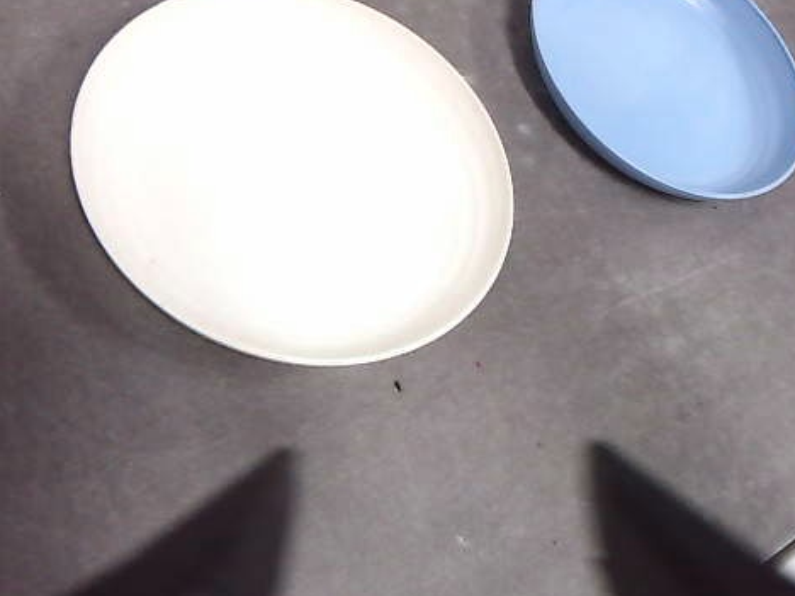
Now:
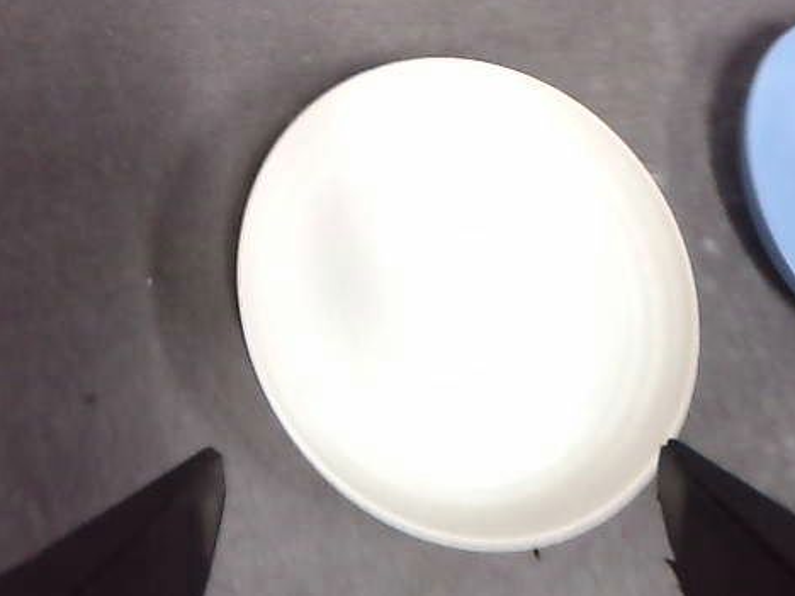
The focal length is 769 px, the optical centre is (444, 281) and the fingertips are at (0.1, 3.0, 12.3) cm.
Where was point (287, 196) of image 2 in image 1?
[115, 97]
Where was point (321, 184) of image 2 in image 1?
[148, 94]
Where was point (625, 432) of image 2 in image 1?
[460, 272]
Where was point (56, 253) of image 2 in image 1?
out of view
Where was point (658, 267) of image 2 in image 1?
[471, 140]
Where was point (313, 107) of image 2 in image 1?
[129, 26]
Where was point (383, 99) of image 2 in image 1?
[196, 19]
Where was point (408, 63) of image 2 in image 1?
out of view
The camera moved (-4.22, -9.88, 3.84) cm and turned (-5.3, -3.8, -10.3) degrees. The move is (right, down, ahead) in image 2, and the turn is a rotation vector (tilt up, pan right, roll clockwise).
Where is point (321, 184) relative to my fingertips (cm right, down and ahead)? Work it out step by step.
In image 1: (148, 94)
Lens distortion: small
Corrected for the turn = (148, 94) rotated by (5.3, 3.8, 10.3) degrees = (242, -24)
Disparity in y = -24 − 184 = -208 px
Pixels from centre = -24 − 281 = -305 px
Depth = (focal length × move down − pixels from centre × move ahead) ÷ disparity = (769 × (-9.88) − (-305) × 3.84) ÷ (-208) = (-7597.72 − (-1171.2)) ÷ (-208) = -6426.52 ÷ (-208) = 30.9 cm
Right of the camera = (x − centre x) × depth ÷ focal length = (321 − 444) × 30.9 ÷ 769 = -4.9 cm
Down from the camera = (y − centre y) × depth ÷ focal length = (184 − 281) × 30.9 ÷ 769 = -3.9 cm
Offset = (right, down, depth) − fingertips = (-4.9, -3.9, 30.9) − (0.1, 3.0, 12.3) = (-5.0, -6.9, 18.6) cm
Between the fingers? no
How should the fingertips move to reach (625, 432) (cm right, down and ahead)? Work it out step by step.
In image 1: (460, 272)
Lens distortion: small
Corrected for the turn = (460, 272) rotated by (5.3, 3.8, 10.3) degrees = (519, 208)
Disparity in y = 208 − 432 = -224 px
Pixels from centre = 208 − 281 = -73 px
Depth = (focal length × move down − pixels from centre × move ahead) ÷ disparity = (769 × (-9.88) − (-73) × 3.84) ÷ (-224) = (-7597.72 − (-280.32)) ÷ (-224) = -7317.4 ÷ (-224) = 32.7 cm
Right of the camera = (x − centre x) × depth ÷ focal length = (625 − 444) × 32.7 ÷ 769 = 7.7 cm
Down from the camera = (y − centre y) × depth ÷ focal length = (432 − 281) × 32.7 ÷ 769 = 6.4 cm
Offset = (right, down, depth) − fingertips = (7.7, 6.4, 32.7) − (0.1, 3.0, 12.3) = (7.6, 3.4, 20.4) cm
Between the fingers? no
